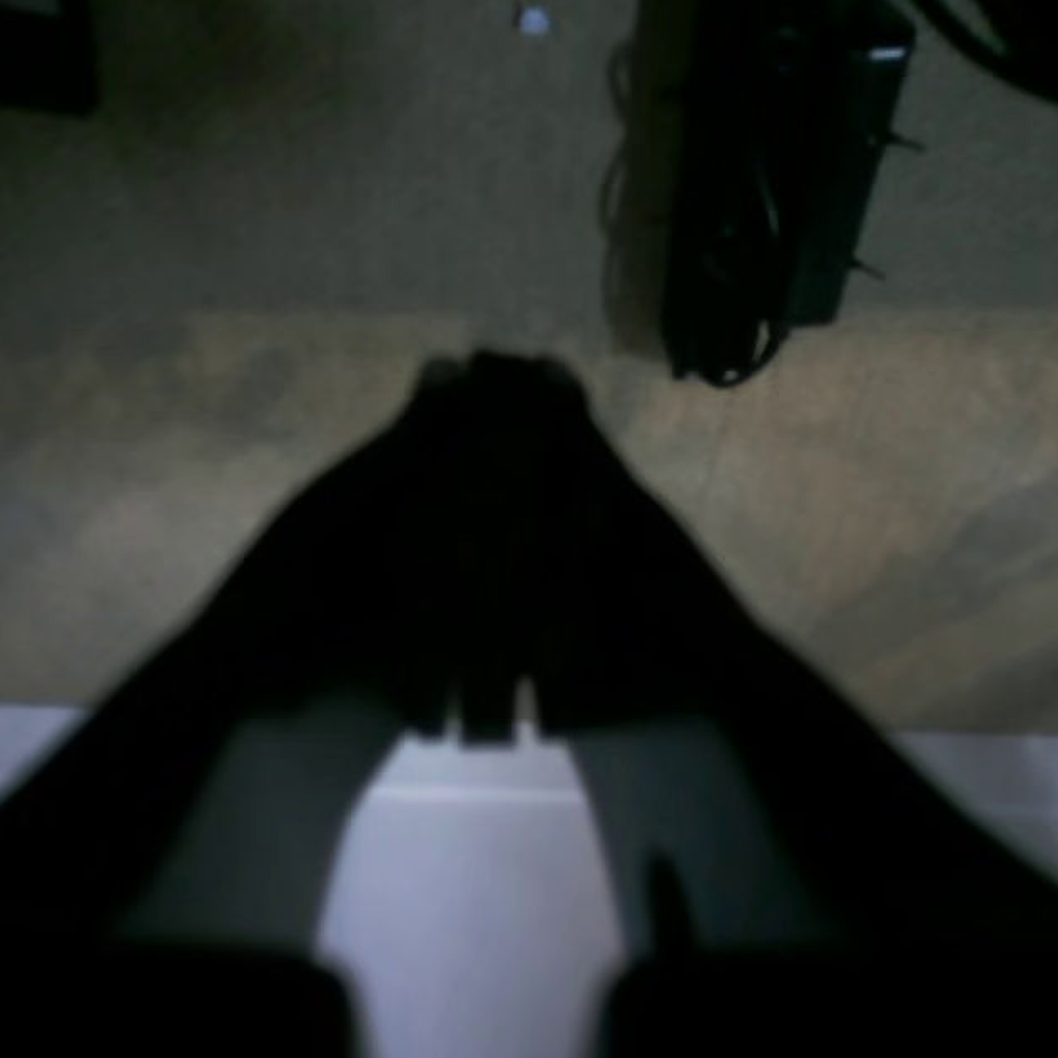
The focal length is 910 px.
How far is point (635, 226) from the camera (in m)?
0.68
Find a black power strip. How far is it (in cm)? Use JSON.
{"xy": [783, 146], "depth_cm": 56.6}
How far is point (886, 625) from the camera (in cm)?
98.1
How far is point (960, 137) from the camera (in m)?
0.63
